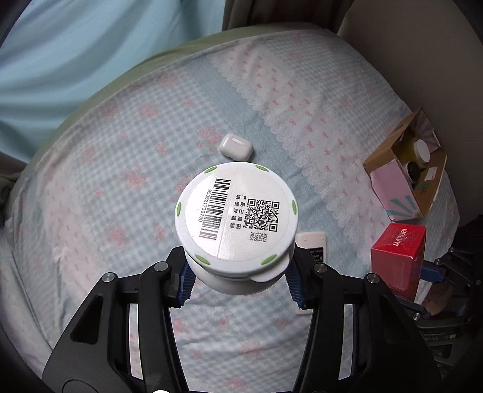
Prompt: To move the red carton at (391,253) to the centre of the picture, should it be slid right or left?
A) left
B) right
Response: A

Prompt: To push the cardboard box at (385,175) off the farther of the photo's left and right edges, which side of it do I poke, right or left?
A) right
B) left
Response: A

